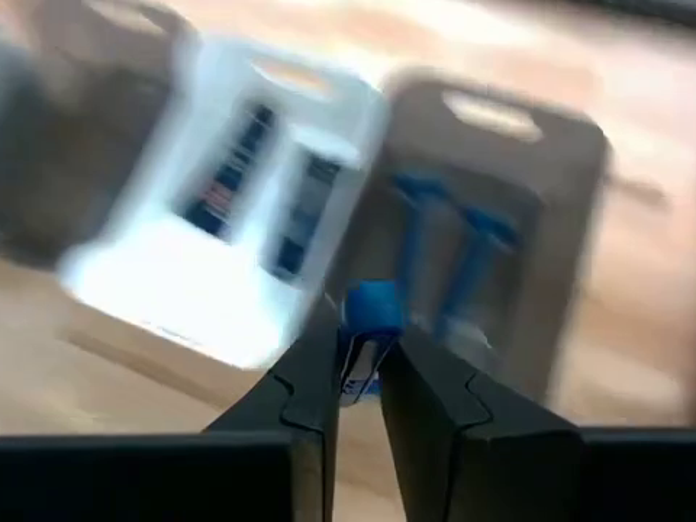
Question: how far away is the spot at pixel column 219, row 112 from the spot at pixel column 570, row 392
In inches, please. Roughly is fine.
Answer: 13 inches

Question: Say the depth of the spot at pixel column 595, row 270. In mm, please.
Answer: 345 millimeters

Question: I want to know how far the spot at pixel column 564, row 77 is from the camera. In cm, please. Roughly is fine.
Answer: 39 centimeters

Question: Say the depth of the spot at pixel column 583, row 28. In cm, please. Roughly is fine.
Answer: 40 centimeters

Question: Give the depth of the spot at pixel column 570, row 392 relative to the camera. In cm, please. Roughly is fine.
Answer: 32 centimeters

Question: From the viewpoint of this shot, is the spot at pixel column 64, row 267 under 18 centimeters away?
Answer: No

